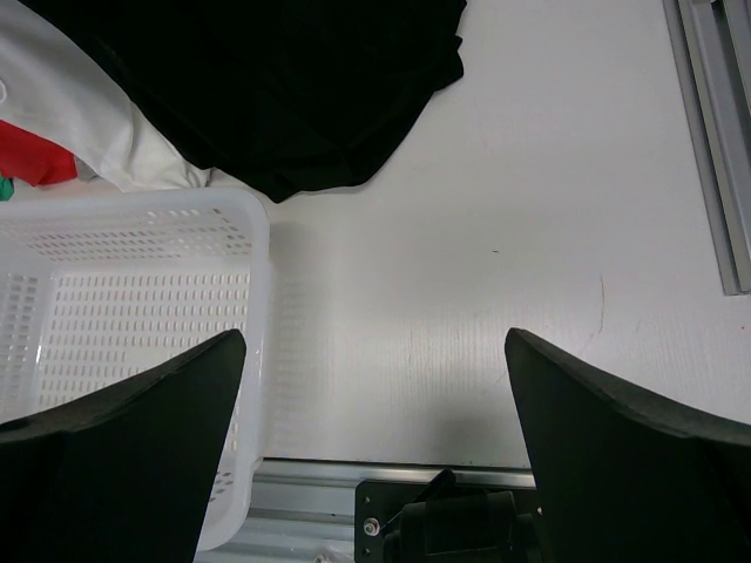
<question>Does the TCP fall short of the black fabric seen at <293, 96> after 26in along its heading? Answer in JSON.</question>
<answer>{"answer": false}</answer>
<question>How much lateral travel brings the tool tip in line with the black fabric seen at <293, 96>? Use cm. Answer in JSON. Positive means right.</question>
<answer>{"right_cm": -8.0}</answer>
